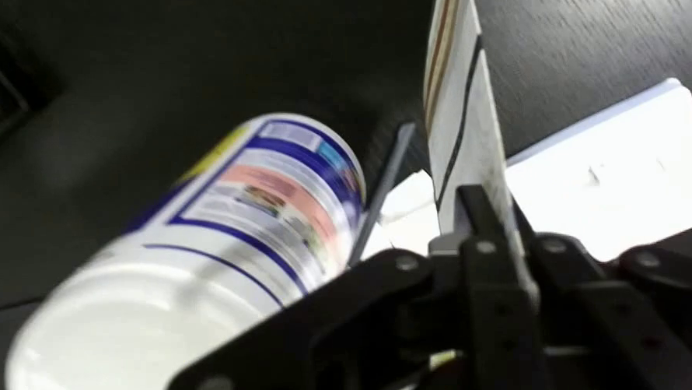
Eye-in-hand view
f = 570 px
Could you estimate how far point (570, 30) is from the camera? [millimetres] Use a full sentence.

Along the camera's viewing axis, point (570, 30) is 332 millimeters out.

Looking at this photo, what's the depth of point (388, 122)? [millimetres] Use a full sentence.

The range from the camera to point (388, 122) is 377 millimeters.

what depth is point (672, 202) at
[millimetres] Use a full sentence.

The depth of point (672, 202) is 358 millimeters.

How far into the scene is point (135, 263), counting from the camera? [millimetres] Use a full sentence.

The camera's distance to point (135, 263) comes out to 211 millimeters.

